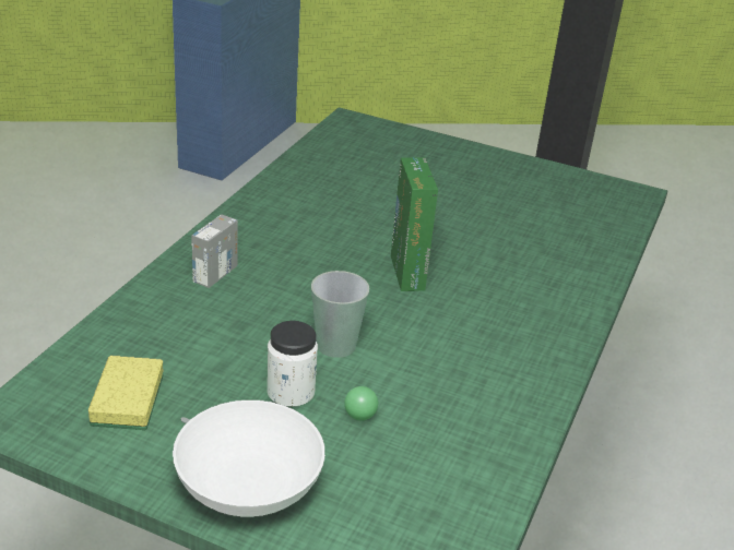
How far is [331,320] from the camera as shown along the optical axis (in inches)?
52.84

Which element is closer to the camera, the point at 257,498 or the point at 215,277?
the point at 257,498

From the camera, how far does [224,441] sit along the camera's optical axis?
121.1 centimetres

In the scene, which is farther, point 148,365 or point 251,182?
point 251,182

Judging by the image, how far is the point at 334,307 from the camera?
132.6cm

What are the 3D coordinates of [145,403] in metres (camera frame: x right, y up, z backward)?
(-0.272, -0.158, -1.239)

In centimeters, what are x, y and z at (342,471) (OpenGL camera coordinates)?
(-2.9, -23.5, -120.5)

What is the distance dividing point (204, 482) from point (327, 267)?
19.47 inches

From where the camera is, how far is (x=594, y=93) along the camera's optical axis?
2424 millimetres

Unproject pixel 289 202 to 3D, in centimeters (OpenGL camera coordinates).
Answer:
(-13.2, 12.4, -173.1)

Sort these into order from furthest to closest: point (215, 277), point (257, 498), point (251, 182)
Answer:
1. point (251, 182)
2. point (215, 277)
3. point (257, 498)

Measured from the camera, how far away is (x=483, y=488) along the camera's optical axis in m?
1.200

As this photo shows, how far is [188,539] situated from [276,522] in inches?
3.91

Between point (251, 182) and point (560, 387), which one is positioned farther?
point (251, 182)

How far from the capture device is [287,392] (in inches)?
50.15

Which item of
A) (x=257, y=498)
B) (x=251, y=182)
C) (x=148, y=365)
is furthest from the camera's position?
(x=251, y=182)

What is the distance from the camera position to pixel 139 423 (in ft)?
4.039

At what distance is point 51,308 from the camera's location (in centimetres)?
279.7

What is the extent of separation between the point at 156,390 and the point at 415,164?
0.507 metres

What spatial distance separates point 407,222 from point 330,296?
16.8 centimetres

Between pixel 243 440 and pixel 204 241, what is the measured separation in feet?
1.164

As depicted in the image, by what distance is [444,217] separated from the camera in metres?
1.725

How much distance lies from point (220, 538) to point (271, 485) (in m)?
0.095
